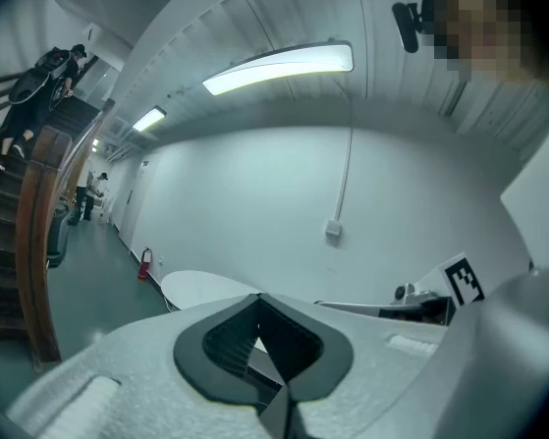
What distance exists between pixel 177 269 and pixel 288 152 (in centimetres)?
172.7

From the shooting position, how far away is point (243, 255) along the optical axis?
1194 mm

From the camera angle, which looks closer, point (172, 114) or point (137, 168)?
point (172, 114)

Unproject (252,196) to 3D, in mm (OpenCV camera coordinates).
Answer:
(-191, -202, 1294)

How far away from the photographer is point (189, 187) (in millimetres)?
1689

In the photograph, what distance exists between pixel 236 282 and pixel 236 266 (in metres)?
0.16

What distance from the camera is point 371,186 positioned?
980 mm

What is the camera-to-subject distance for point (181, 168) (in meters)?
1.88

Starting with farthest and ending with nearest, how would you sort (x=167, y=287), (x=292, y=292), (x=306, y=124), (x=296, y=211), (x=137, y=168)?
(x=137, y=168)
(x=306, y=124)
(x=296, y=211)
(x=292, y=292)
(x=167, y=287)

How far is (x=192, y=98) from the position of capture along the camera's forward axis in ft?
5.25

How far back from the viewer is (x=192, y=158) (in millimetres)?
1821

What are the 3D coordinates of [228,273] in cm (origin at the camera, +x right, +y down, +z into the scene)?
(-39.8, 47.3, 120.2)

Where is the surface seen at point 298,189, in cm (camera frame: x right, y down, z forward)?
(18.9, -24.3, 116.5)

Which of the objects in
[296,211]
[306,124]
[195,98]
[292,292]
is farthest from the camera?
[195,98]

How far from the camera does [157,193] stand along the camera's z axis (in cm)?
199.8

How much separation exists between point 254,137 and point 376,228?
1.43 metres

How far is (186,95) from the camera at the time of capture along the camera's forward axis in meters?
1.54

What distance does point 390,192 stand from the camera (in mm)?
923

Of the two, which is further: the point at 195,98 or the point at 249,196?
the point at 195,98

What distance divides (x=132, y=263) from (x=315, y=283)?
2818 mm

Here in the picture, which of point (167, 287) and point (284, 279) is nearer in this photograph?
point (167, 287)

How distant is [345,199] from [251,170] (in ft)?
2.86

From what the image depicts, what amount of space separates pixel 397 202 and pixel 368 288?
2.026 ft
